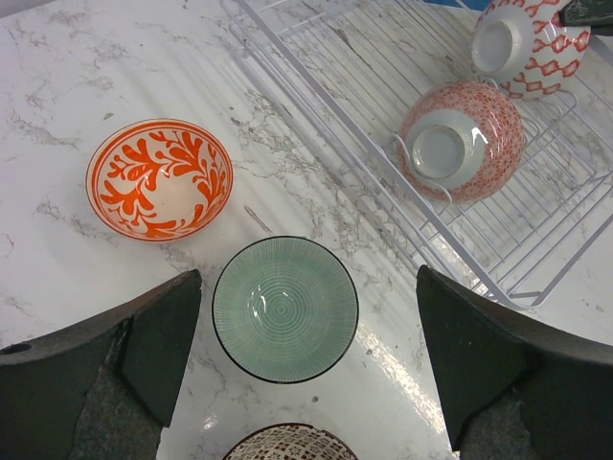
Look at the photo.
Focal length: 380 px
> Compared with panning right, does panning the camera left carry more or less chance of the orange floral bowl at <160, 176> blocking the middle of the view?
more
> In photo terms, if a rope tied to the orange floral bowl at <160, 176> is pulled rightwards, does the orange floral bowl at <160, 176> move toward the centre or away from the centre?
toward the centre
